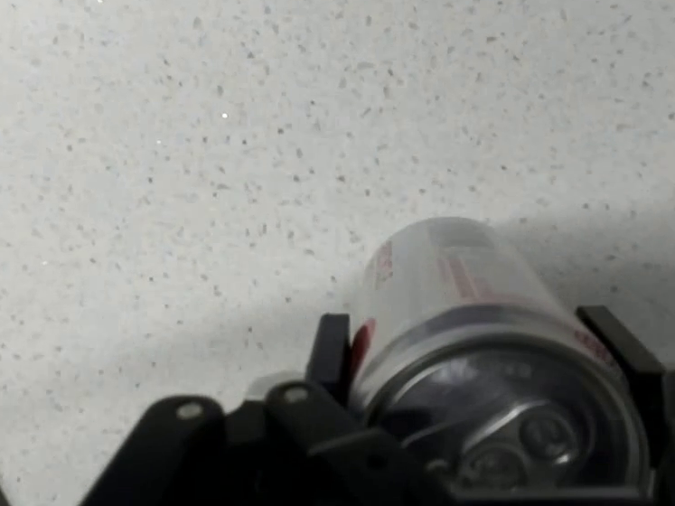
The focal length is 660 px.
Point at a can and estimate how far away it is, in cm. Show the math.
Pixel: (490, 380)
Edge pixels: (352, 354), (609, 354)
Size in the image = 609 − 352 = 257 px
True size ≈ 5.2 cm
Distance from the camera = focal length × true size / size in the image = 660 × 5.2 / 257 = 13.4 cm
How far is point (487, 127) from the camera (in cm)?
25.0
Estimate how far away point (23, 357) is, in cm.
28.6
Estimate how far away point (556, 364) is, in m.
0.126
